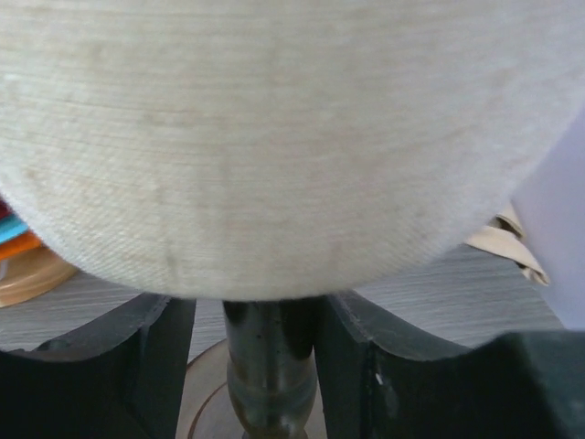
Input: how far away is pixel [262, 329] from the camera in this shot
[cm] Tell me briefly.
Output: 11.0cm from the camera.
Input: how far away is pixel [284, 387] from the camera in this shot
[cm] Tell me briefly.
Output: 12.7cm from the camera.
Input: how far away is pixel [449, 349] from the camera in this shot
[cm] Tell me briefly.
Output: 7.0cm from the camera.
